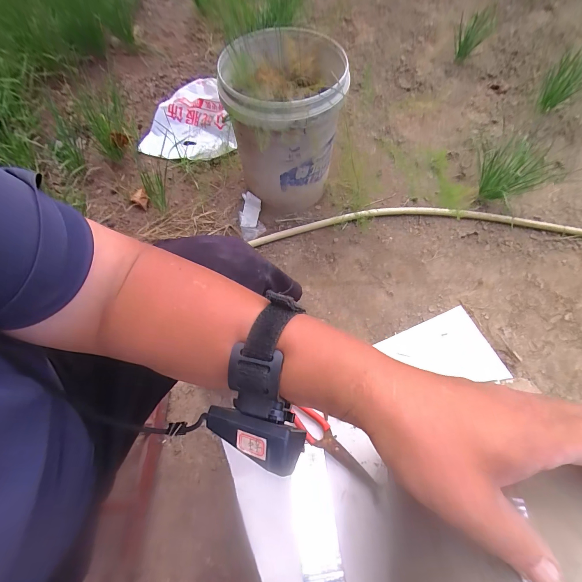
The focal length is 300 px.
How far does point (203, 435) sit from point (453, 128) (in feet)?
4.110

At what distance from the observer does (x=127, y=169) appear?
105.6 centimetres

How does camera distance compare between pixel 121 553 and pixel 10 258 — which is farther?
pixel 121 553

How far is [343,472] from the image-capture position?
339 millimetres

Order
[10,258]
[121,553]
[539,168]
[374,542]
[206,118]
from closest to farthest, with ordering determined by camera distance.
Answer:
[10,258] → [374,542] → [121,553] → [539,168] → [206,118]

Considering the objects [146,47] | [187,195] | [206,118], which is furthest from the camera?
[146,47]

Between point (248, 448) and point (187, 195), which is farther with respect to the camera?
point (187, 195)

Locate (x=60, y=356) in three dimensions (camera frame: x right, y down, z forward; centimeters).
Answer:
(-24.1, 6.8, 31.0)

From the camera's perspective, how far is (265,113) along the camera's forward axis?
0.660 meters

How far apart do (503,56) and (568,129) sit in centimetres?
38.7

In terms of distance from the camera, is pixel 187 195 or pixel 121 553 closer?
pixel 121 553

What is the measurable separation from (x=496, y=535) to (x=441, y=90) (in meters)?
1.357

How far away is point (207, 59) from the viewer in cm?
140.4

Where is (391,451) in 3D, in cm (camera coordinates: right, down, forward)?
(5.5, 8.7, 16.1)

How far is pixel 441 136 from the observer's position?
3.417ft

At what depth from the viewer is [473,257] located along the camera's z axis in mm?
860

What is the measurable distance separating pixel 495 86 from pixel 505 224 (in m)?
0.634

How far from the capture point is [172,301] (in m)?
0.212

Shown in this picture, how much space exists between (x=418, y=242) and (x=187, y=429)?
819 millimetres

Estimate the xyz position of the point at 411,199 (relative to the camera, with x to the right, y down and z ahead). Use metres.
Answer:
(0.377, -0.288, 0.930)

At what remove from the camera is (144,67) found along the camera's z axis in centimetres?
139.2

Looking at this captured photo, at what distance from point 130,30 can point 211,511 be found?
2.007m

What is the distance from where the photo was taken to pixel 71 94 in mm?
1207
